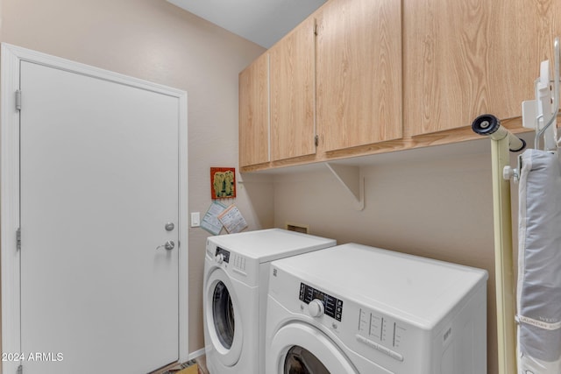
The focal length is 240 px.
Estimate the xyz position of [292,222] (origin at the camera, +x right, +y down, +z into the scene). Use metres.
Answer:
(0.11, 0.32, 2.19)

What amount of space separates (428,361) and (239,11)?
228 centimetres

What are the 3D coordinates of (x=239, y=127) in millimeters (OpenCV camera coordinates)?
(-368, -538, 2148)

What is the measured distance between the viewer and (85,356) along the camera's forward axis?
4.76ft

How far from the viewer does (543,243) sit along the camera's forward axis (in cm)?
48

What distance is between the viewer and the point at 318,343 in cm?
79

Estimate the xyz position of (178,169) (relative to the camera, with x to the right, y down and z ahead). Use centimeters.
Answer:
(-78, -13, 182)

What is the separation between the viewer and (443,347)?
64 centimetres

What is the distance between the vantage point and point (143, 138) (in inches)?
65.5

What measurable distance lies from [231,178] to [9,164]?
1.32 m

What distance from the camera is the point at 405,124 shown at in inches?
40.4

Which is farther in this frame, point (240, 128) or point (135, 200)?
point (240, 128)

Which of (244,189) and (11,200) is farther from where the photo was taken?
(244,189)

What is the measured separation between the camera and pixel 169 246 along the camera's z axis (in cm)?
175

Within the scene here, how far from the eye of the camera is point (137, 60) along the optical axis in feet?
5.42

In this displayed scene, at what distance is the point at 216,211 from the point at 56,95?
1232 mm

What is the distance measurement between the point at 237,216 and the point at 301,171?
2.32ft

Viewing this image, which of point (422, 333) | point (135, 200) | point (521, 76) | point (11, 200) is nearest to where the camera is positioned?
point (422, 333)

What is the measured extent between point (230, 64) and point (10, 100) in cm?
144

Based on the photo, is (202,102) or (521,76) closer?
(521,76)

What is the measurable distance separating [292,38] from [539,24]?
122cm

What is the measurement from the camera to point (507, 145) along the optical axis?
0.58 metres

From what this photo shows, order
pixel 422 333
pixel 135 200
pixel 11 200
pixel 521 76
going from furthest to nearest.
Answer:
pixel 135 200, pixel 11 200, pixel 521 76, pixel 422 333
